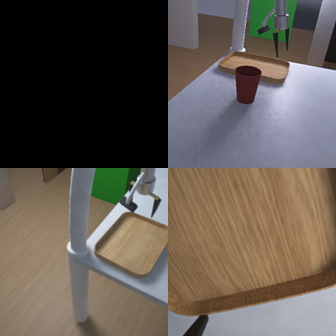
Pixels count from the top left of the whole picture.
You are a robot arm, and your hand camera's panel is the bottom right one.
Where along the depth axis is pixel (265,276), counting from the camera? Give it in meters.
0.20m
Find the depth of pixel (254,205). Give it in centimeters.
16cm
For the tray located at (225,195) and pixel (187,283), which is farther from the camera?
pixel (187,283)
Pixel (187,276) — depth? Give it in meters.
0.21m
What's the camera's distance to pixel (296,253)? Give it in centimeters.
18cm
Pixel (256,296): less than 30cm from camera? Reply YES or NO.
YES
